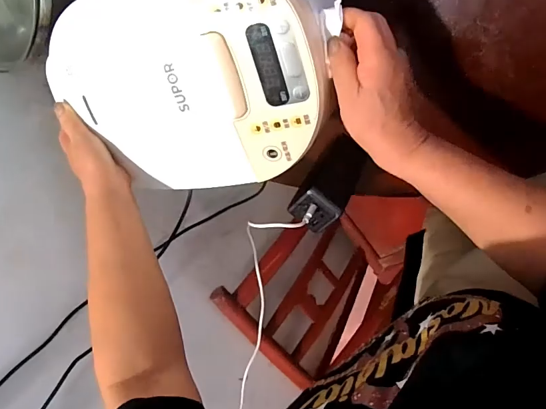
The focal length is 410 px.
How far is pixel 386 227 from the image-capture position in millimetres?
1002

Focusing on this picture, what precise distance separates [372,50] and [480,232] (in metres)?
0.17

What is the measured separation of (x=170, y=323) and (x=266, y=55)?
0.26m

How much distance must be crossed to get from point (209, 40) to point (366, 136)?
0.15 meters

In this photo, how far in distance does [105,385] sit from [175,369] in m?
0.07

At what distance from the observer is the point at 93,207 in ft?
1.28

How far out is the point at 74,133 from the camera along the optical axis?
1.331ft

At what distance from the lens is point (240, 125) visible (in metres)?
0.35

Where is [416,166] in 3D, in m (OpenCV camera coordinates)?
(0.114, -0.032, 0.313)

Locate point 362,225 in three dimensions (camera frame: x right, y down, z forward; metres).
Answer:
(0.223, 0.050, 1.005)

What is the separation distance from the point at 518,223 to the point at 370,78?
0.16 m

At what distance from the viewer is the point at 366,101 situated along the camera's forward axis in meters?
0.30

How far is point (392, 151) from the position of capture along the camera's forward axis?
313 mm

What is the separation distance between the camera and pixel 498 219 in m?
0.29

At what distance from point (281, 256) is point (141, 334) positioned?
0.46 meters

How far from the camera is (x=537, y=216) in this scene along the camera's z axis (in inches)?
10.85

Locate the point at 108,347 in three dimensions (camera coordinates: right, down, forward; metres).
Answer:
(-0.151, 0.128, 0.335)

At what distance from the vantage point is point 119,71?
35.5 centimetres
